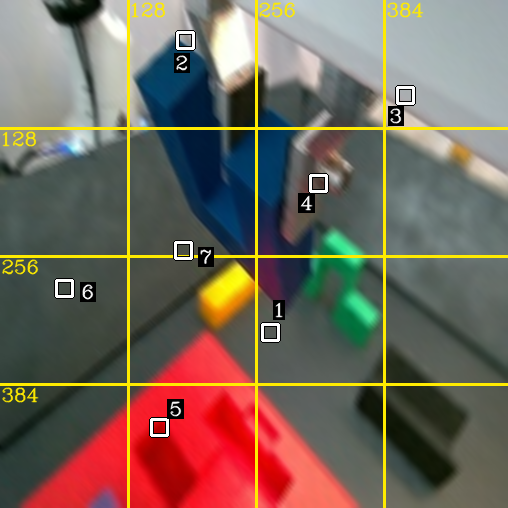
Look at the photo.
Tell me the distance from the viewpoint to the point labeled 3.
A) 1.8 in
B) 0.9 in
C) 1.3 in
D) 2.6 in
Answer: D
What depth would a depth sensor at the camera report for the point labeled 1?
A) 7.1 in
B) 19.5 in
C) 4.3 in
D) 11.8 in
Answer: B
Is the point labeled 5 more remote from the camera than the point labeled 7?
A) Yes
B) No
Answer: B
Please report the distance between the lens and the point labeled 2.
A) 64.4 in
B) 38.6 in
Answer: B
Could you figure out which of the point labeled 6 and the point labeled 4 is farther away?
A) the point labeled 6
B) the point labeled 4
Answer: A
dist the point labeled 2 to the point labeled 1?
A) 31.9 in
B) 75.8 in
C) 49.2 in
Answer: A
